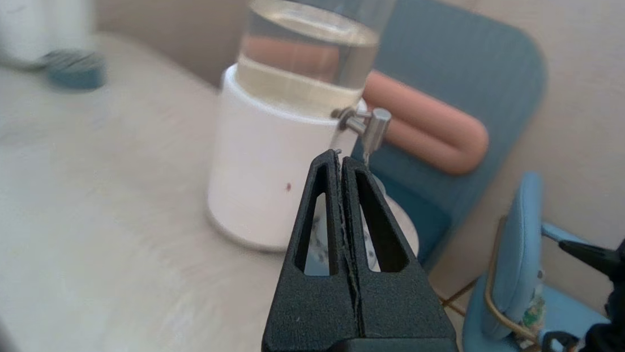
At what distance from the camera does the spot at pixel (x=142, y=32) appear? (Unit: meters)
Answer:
roughly 1.305 meters
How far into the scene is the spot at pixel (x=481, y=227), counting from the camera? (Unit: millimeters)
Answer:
roughly 1466 millimeters
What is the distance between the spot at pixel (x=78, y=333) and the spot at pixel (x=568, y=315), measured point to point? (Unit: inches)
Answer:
roughly 55.8 inches
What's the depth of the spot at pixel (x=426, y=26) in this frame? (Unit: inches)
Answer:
roughly 50.8 inches
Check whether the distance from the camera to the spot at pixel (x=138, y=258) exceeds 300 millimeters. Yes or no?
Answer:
yes
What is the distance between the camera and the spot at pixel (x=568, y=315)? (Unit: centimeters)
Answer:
roughly 123.3 centimeters
